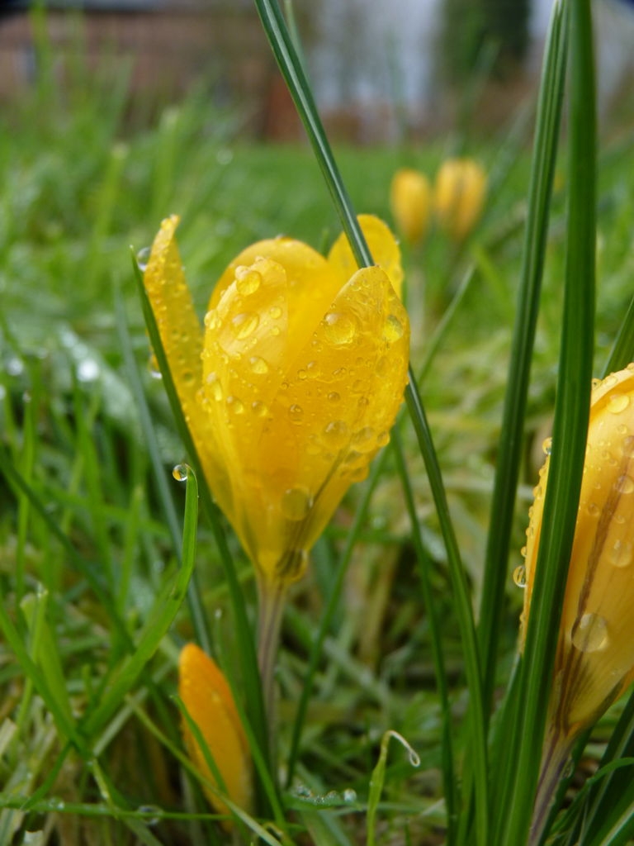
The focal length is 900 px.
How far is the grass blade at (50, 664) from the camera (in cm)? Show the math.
Edges: (39, 584), (68, 725)
Actual span ~ 2.3 cm
Apparent span = sqrt((68 - 39)**2 + (725 - 584)**2) = 144 px
Depth = focal length * actual span / apparent span = 900 * 2.3 / 144 = 14.4 cm
